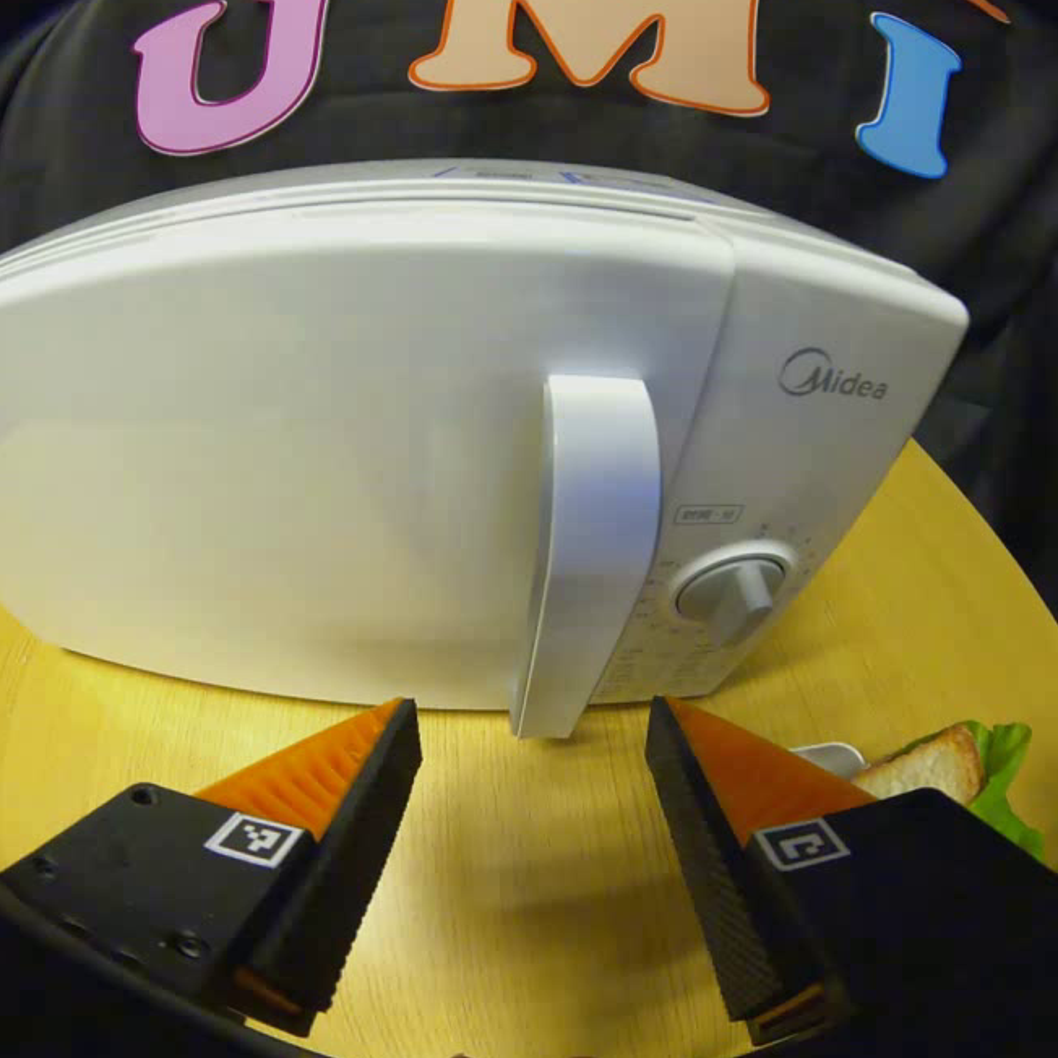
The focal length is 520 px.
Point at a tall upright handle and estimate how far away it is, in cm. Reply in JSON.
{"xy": [591, 549], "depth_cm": 9.3}
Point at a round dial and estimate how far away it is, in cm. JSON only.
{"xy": [734, 584], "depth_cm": 14.4}
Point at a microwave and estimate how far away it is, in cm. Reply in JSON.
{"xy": [344, 451], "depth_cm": 10.8}
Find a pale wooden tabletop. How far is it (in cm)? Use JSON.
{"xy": [507, 857], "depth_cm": 18.0}
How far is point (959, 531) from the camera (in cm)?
35.2
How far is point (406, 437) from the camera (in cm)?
10.6
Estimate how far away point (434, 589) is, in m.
0.147
